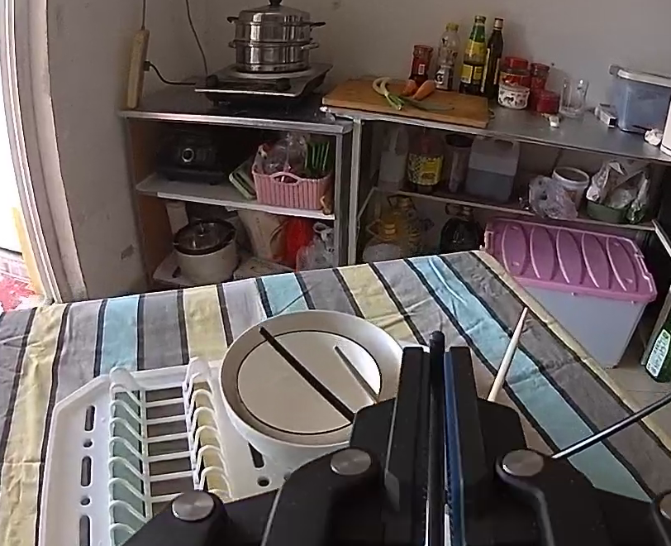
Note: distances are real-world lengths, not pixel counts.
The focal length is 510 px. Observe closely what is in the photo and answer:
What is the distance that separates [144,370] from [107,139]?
1.126 m

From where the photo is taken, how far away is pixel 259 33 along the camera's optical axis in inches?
53.47

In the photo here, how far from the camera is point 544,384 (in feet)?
1.627

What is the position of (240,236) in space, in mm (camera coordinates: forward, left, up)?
(1827, 346, 128)

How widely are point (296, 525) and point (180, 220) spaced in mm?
1816

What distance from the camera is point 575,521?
6.4 cm

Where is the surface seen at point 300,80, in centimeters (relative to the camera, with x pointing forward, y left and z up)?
(136.7, 11.4, 53.6)

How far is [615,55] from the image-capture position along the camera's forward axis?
4.529 ft

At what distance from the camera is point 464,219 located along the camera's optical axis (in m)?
1.721

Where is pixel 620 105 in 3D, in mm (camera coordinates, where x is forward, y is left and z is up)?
(1320, -860, 513)

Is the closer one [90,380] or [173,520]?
[173,520]

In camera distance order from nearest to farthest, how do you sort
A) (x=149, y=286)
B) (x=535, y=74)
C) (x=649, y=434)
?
(x=649, y=434) → (x=535, y=74) → (x=149, y=286)

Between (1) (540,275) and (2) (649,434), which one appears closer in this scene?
(2) (649,434)

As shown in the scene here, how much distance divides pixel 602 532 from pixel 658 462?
446 mm

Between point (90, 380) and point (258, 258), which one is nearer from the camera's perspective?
point (90, 380)

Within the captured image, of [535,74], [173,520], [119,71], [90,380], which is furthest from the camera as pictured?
[535,74]

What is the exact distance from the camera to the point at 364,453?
8.5cm

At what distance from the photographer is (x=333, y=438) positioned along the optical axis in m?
0.354

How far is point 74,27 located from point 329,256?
105.4 centimetres

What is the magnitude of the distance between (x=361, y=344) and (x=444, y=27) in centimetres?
141.4

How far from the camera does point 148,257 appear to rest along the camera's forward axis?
1735 mm

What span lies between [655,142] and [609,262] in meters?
0.414

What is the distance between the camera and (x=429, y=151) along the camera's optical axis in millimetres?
1597
